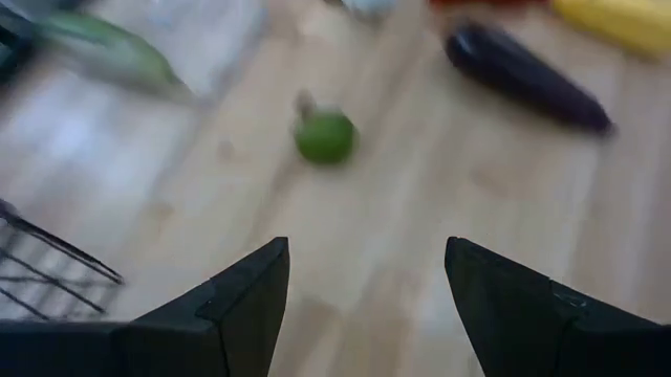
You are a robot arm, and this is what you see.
**The green round fruit @ <325, 135> closer than 10 inches to the fingertips?
(A) Yes (B) No**
A

